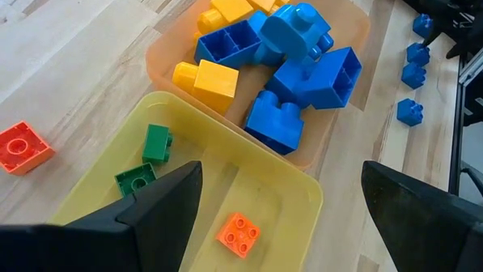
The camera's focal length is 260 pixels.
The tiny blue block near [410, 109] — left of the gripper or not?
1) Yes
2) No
2
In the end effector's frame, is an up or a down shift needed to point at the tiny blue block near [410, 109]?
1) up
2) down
2
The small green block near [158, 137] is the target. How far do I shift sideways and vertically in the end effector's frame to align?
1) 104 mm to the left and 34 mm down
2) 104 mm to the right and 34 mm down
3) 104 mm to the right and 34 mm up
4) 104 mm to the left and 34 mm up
1
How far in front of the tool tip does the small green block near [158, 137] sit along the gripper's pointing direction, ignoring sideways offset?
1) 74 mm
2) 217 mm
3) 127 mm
3
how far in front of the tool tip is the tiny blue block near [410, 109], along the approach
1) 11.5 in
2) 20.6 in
1
